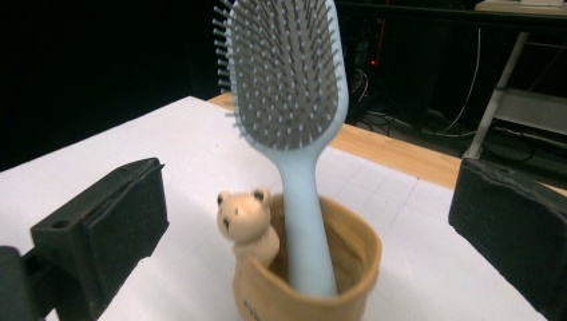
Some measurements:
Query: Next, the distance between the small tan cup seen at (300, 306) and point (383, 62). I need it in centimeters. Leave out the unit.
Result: 190.9
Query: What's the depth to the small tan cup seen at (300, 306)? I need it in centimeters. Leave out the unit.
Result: 13.1
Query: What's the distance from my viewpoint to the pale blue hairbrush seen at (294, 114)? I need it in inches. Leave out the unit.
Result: 6.6
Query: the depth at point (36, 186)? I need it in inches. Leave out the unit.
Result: 12.5
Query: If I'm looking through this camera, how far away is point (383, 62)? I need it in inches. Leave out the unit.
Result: 71.1
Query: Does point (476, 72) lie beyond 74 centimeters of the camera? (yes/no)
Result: Yes
